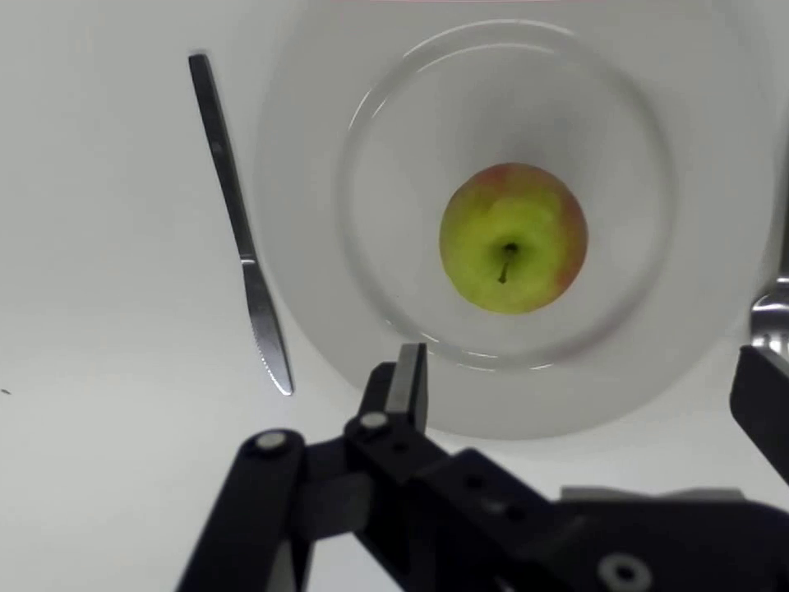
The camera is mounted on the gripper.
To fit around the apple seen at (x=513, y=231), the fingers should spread 64 mm.
